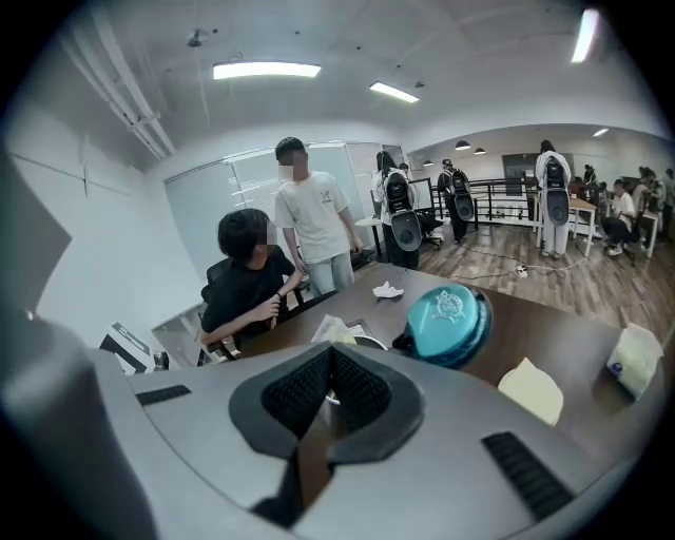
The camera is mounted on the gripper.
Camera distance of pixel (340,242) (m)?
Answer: about 1.079 m
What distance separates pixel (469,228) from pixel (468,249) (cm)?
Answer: about 114.6 cm
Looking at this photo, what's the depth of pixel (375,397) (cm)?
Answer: about 6.4 cm
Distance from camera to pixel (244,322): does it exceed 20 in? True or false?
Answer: true
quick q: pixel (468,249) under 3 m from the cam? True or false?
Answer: true
